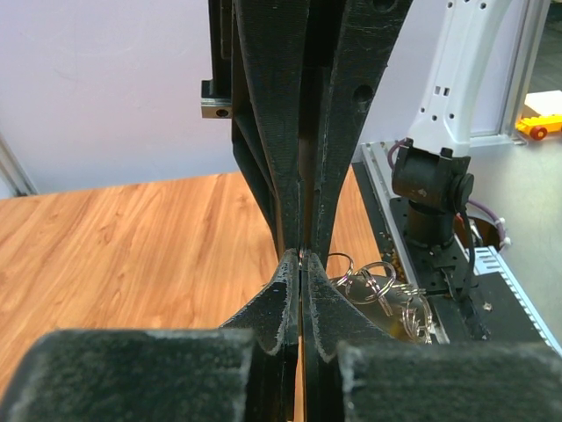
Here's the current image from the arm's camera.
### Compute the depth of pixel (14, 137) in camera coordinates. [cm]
78.6

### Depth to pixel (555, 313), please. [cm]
40.3

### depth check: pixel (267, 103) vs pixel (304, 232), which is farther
pixel (304, 232)

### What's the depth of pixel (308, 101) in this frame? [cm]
14.2

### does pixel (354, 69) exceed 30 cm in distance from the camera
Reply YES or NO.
NO.

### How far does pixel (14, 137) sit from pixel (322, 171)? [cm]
85.2

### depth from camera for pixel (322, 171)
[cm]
14.5

